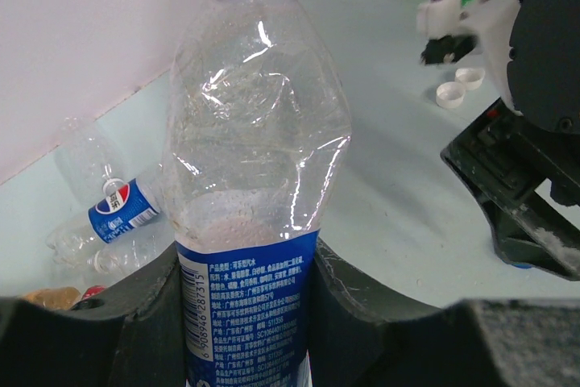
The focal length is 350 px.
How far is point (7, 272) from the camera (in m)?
0.526
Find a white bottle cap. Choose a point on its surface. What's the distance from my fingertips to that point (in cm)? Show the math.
Where the fingertips would meet: pixel (252, 235), depth ~ 14.9 cm
White bottle cap: pixel (450, 92), depth ~ 42.1 cm
Ahead = object depth - fingertip depth = 42.1 - 14.9 = 27.2 cm
Right of the fingertips ~ 23.9 cm
Down from the fingertips ~ -14.3 cm
Distance = sqrt(ahead**2 + right**2 + down**2) = sqrt(27.2**2 + 23.9**2 + (-14.3)**2) = 38.9 cm
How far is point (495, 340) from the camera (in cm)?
3.6
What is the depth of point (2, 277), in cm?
52.2
